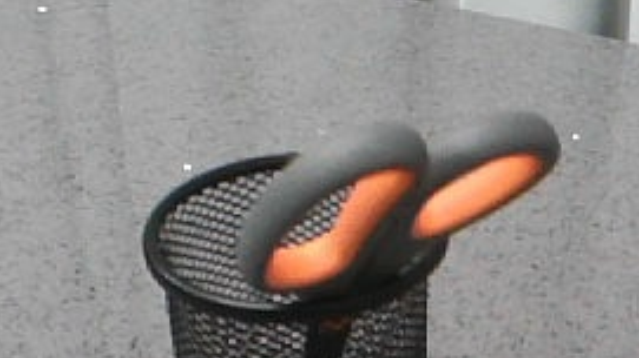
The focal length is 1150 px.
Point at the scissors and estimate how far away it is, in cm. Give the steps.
Position in the image: (416, 194)
Edges: (241, 269), (543, 118)
Span in the image = sqrt((543 - 241)**2 + (269 - 118)**2) = 338 px
Physical span ~ 8.0 cm
Distance from the camera = focal length * physical span / span in the image = 1150 * 8.0 / 338 = 27.2 cm
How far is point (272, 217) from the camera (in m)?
0.257
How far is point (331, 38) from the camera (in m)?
0.713
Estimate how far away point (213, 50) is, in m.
0.696
